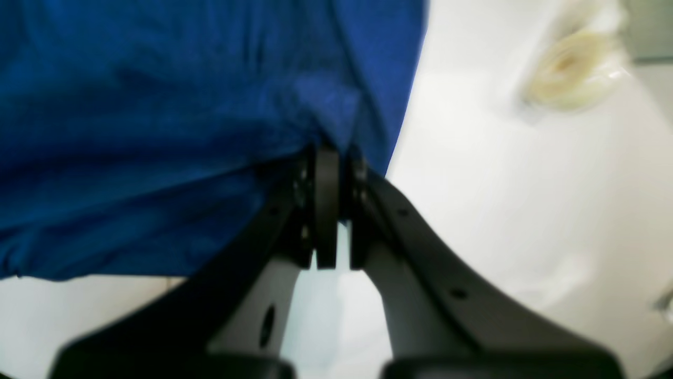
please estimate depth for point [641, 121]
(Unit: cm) 28.0 centimeters.
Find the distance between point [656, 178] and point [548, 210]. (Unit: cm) 13.1 centimeters.
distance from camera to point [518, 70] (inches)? 9.8 inches.
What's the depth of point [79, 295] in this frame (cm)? 23.0 centimeters.
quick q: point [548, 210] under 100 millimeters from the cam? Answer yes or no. No.
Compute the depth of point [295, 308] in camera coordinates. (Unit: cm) 26.2 centimeters.
